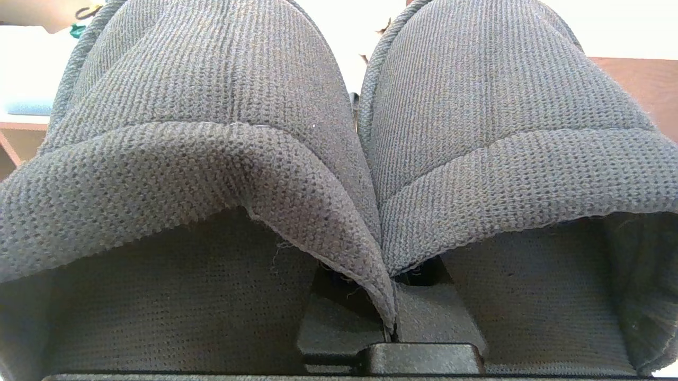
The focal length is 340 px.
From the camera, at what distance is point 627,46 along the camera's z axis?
57.2cm

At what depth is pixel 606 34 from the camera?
1.874ft

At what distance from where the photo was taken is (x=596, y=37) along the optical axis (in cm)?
57.2

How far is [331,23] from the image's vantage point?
70.7 centimetres

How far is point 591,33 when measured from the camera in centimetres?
57.0

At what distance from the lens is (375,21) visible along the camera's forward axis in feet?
2.32
